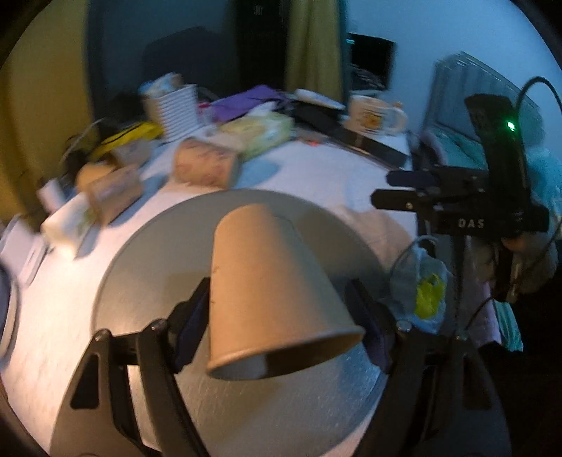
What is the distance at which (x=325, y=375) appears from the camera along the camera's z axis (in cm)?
13.8

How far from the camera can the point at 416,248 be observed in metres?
0.229

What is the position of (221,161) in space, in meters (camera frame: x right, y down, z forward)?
(-0.073, -0.084, 0.258)

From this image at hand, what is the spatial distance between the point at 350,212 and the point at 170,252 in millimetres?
225

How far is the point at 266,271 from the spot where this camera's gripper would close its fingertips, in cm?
4.8

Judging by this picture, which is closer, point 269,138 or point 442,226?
point 442,226

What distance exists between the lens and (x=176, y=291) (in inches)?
7.33

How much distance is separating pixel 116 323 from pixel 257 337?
19.1 centimetres

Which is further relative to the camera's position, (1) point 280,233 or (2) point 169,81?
(2) point 169,81

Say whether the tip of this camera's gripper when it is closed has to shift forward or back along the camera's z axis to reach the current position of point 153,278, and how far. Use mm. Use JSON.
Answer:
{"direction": "forward", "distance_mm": 64}

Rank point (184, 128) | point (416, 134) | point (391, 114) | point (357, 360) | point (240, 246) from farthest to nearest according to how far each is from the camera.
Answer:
point (416, 134), point (184, 128), point (391, 114), point (357, 360), point (240, 246)

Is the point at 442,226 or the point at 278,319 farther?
the point at 442,226

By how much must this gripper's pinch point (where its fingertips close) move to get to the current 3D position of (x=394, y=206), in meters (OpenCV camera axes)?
(0.097, -0.052, 0.031)

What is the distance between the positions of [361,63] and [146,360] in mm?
1958

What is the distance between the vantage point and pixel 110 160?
0.960 ft

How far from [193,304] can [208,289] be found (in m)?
0.016

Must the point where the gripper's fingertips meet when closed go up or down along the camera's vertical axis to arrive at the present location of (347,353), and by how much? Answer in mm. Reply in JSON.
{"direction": "down", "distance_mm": 69}

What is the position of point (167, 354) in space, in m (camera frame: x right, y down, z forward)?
(-0.042, 0.048, 0.063)

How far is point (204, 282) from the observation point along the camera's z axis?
10.7cm

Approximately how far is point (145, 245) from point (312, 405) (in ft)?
0.790

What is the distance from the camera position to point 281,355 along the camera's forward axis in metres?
0.102

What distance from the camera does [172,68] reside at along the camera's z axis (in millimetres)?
489

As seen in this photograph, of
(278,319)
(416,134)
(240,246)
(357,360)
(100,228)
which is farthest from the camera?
(416,134)

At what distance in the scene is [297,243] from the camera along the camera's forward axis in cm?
10.8

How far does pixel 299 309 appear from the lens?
0.070 m

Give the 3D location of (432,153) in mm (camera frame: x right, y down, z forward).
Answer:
(1177, -568, 1279)

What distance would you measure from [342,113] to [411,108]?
174.6 centimetres
